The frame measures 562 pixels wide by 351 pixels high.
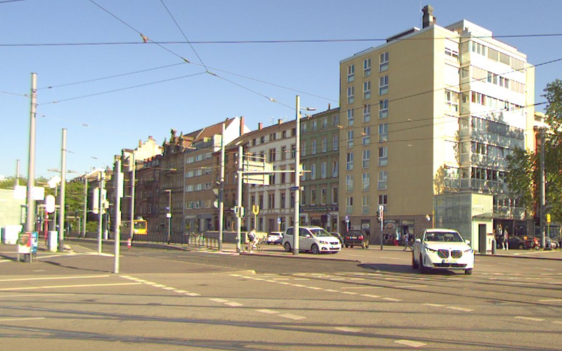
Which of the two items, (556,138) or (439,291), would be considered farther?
(556,138)

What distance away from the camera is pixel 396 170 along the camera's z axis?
56262 millimetres

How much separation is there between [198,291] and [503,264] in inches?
586

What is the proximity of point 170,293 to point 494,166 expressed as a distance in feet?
174

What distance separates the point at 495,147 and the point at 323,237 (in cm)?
3437

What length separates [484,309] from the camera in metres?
9.14

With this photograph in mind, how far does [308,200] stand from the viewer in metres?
70.4

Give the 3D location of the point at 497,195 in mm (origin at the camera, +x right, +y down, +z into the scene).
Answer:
(25347, 2152, 56870)

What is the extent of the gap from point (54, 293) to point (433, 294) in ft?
27.3

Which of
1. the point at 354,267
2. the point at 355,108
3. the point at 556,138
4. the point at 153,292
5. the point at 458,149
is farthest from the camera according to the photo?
the point at 355,108

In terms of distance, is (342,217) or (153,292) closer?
(153,292)

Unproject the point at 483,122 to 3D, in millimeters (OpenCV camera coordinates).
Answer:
(23035, -5819, 55967)

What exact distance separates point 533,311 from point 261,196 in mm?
71962

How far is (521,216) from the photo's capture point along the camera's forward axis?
2437 inches

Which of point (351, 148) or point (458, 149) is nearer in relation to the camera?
point (458, 149)

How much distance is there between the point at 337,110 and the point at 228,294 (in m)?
56.9

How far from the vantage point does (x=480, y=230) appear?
36.2 meters

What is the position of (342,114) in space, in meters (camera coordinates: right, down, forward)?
(8.09, -7.48, 65.23)

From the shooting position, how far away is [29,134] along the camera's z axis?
2277 centimetres

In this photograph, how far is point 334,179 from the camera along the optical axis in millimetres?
65623

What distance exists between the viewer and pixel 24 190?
2276cm

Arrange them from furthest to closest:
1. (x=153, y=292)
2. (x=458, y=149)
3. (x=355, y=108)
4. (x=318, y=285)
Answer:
1. (x=355, y=108)
2. (x=458, y=149)
3. (x=318, y=285)
4. (x=153, y=292)

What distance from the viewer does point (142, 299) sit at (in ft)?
34.1
